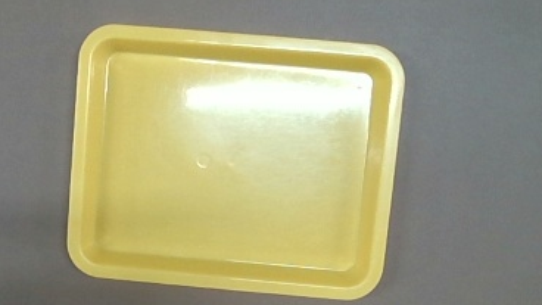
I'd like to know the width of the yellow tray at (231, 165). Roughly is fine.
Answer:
33 cm
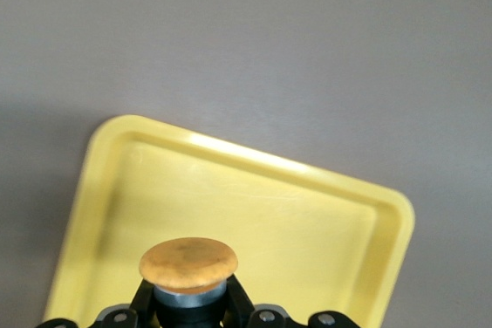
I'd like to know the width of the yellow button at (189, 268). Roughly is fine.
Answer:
4 cm
